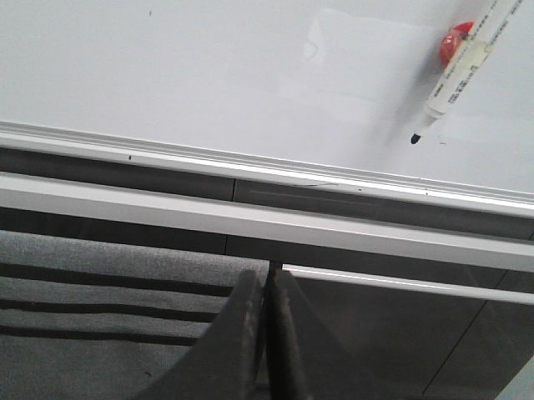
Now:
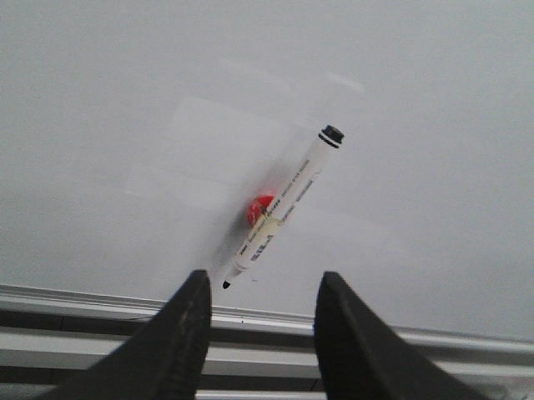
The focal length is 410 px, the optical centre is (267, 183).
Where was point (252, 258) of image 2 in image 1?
[449, 100]
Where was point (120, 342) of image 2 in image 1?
[298, 215]
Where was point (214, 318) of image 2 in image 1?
[395, 188]
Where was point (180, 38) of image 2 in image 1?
out of view
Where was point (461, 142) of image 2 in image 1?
out of view
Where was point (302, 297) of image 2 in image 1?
[503, 163]
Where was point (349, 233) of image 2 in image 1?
out of view
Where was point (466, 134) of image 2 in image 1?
out of view
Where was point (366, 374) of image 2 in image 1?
on the gripper
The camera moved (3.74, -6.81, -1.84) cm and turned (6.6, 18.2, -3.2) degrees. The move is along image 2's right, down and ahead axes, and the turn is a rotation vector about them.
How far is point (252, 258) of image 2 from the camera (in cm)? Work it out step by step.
Same point in image 1: (449, 100)
Lens distortion: small
Corrected for the turn = (449, 100) rotated by (-6.6, -18.2, 3.2) degrees = (309, 159)
Parallax in y = 159 - 258 = -99 px
Pixels from centre = 159 - 183 = -24 px
Depth = (focal length * move down - pixels from centre * move ahead) / parallax = (410 * (-6.81) - (-24) * (-1.84)) / (-99) = (-2792.1 - 44.16) / (-99) = -2836.26 / (-99) = 28.6 cm
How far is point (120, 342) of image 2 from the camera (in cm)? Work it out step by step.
Same point in image 1: (298, 215)
Lens distortion: small
Corrected for the turn = (298, 215) rotated by (-6.6, -18.2, 3.2) degrees = (162, 263)
Parallax in y = 263 - 342 = -79 px
Pixels from centre = 263 - 183 = 80 px
Depth = (focal length * move down - pixels from centre * move ahead) / parallax = (410 * (-6.81) - 80 * (-1.84)) / (-79) = (-2792.1 - (-147.2)) / (-79) = -2644.9 / (-79) = 33.5 cm
